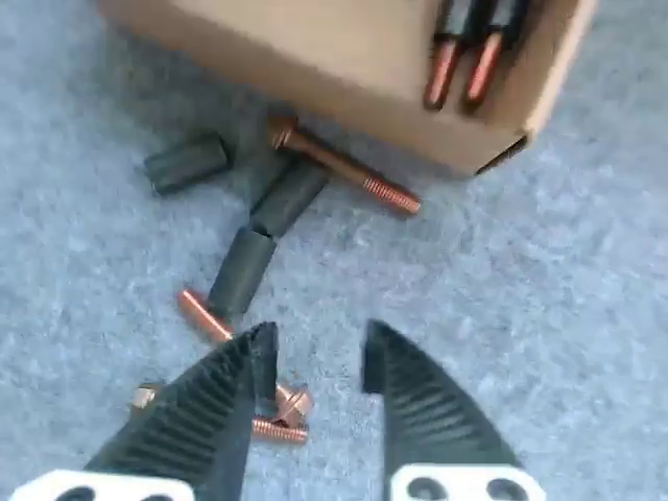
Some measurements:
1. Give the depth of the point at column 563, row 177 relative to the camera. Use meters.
0.204 meters, roughly.
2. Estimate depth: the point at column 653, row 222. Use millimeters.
The point at column 653, row 222 sits about 201 millimeters away.
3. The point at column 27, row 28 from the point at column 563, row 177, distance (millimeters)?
Just about 253 millimeters.
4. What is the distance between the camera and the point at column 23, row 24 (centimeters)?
It's about 22.5 centimeters away.
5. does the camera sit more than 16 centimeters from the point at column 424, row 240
yep
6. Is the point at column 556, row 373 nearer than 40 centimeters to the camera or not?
yep
